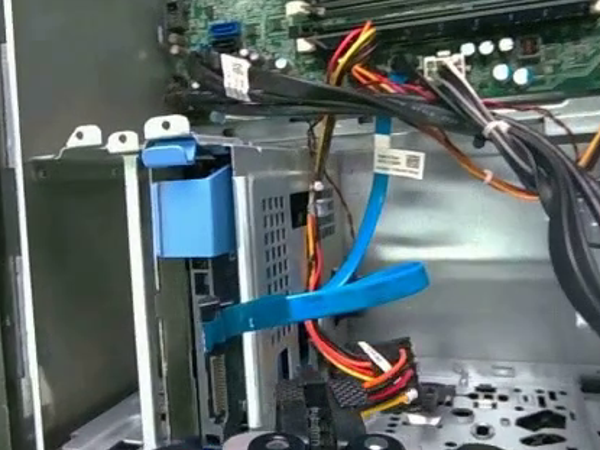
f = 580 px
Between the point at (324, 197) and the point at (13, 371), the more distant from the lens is the point at (324, 197).
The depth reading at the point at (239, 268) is 20.3 centimetres.
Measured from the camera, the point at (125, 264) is 29.5 centimetres away.
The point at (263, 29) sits 32.2 centimetres from the camera.
